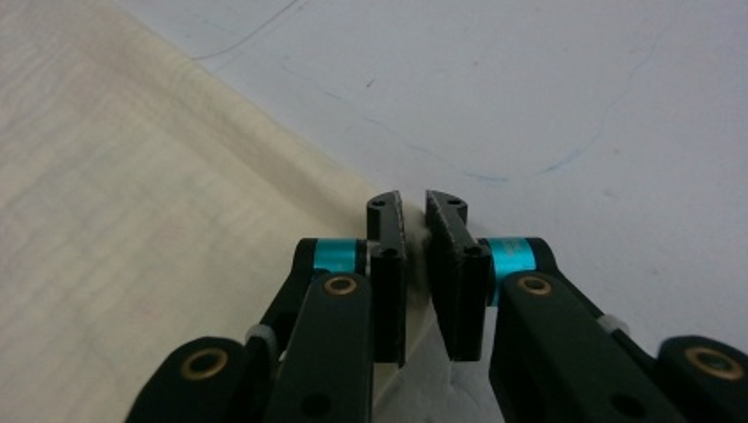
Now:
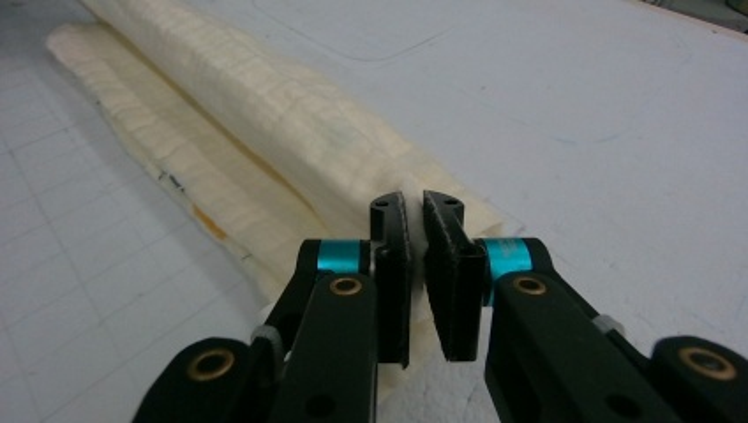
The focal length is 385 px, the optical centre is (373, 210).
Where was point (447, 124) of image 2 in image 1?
[305, 170]
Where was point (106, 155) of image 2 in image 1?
out of view
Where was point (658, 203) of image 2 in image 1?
[635, 296]
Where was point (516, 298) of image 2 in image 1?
on the gripper
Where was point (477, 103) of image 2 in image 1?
[358, 116]
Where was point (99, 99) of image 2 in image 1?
out of view
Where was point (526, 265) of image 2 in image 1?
on the gripper
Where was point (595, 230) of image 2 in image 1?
hidden
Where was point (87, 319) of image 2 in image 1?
out of view
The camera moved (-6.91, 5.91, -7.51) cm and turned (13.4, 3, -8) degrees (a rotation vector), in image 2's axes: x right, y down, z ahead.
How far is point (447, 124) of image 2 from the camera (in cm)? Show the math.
In image 1: (305, 170)
Lens distortion: small
Without the rotation = (305, 170) rotated by (-13.4, -3, 8) degrees = (284, 250)
Disparity in x = 284 - 447 = -163 px
Pixels from centre = 284 - 373 = -89 px
Depth = (focal length * move right - pixels from centre * move ahead) / disparity = (385 * (-6.91) - (-89) * (-7.51)) / (-163) = (-2660.35 - 668.39) / (-163) = -3328.74 / (-163) = 20.4 cm
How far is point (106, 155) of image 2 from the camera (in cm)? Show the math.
In image 1: out of view, so can't triangulate
Estimated depth ≈ 18.3 cm
